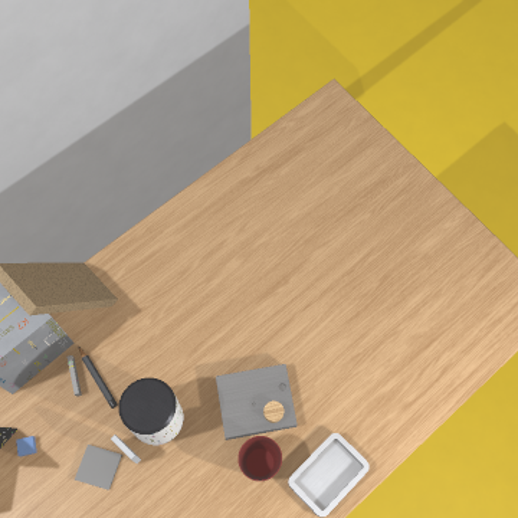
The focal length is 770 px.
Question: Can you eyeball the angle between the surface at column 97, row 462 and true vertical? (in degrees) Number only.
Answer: 90

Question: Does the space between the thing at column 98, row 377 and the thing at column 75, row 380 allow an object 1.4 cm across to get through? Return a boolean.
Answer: False

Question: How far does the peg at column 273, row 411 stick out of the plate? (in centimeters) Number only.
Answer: 1.3

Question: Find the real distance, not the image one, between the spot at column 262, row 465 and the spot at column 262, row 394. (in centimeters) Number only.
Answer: 9.8

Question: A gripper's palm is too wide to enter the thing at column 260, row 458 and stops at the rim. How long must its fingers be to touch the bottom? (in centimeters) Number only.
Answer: 5.3

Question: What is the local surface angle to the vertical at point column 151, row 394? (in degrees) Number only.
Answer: 90

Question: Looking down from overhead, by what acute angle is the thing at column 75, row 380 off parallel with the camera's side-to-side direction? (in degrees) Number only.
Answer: 75

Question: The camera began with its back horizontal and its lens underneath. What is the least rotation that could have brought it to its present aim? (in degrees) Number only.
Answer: 21

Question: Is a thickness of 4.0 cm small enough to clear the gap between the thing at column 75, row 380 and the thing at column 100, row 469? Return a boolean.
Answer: True

